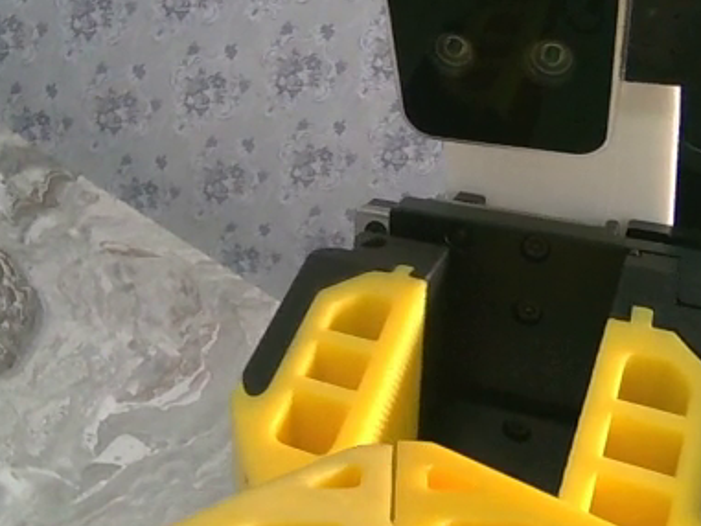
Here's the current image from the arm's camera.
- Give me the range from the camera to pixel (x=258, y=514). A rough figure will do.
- about 7 centimetres
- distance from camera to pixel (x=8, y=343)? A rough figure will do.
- about 46 centimetres
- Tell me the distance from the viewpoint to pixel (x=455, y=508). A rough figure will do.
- about 7 centimetres
